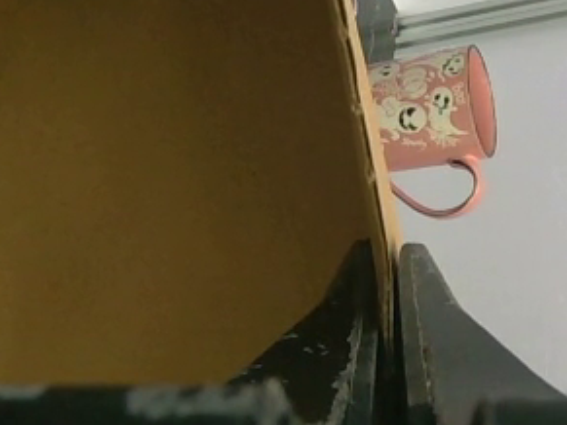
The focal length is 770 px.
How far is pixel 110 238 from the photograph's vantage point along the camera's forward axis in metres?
0.18

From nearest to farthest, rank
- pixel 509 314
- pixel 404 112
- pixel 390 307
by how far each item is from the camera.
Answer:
pixel 390 307 < pixel 404 112 < pixel 509 314

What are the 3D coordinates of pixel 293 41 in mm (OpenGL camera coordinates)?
(2, 38, -167)

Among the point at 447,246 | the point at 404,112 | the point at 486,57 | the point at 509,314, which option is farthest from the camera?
the point at 486,57

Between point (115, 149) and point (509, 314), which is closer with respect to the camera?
point (115, 149)

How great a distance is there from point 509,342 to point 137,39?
527 mm

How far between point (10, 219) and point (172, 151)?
4.0cm

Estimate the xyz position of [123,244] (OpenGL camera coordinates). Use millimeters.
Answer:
(-35, -7, -178)

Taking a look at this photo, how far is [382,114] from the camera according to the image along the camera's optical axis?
0.56 m

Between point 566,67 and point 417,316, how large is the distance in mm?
718

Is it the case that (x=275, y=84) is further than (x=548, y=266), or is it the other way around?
(x=548, y=266)

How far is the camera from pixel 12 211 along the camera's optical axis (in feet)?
0.60

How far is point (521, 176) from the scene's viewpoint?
707 mm

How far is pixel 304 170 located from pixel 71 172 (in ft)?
0.18

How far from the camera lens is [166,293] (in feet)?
0.57

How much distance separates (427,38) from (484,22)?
6.6 centimetres

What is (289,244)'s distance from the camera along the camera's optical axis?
168mm

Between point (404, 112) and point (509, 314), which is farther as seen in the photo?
point (509, 314)

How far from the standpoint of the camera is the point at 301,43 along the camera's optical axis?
0.17 metres

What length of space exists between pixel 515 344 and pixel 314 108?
51.7 centimetres

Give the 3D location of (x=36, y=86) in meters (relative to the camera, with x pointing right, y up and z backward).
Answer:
(-0.056, 0.029, -0.181)

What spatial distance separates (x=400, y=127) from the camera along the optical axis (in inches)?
21.71

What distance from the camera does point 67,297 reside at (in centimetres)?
18.1
